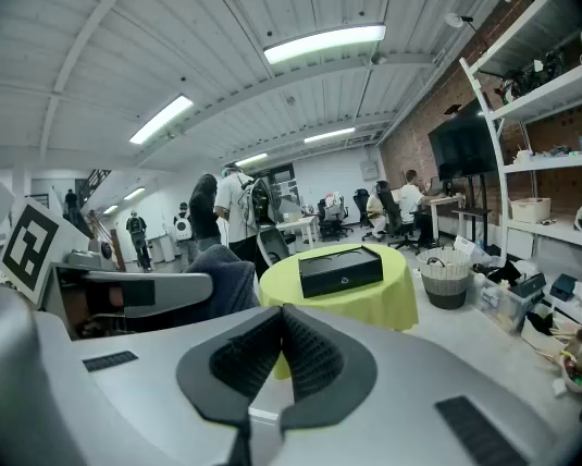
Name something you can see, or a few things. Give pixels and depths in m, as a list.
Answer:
- black box (341, 269): 0.463 m

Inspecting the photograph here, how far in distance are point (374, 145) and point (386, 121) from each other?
118.7 cm

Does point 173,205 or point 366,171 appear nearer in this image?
point 173,205

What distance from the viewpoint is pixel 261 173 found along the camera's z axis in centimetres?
505.0

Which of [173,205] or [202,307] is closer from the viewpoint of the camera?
[202,307]

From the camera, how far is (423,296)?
1277mm

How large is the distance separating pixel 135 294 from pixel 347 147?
5.631m

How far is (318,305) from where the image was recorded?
1.395ft

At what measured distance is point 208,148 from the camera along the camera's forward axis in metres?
3.454

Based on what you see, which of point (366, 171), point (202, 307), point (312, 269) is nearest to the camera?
point (202, 307)

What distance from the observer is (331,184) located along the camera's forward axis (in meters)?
4.931

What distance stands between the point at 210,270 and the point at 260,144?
182.22 inches

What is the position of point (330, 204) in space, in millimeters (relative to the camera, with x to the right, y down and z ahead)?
(1060, -772, 4352)

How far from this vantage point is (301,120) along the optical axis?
332.1cm

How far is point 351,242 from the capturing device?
3.672m

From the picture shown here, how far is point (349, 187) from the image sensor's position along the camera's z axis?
16.053ft

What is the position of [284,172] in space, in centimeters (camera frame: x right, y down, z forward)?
(-19.8, -191.7, 502.7)

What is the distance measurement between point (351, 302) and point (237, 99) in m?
2.905
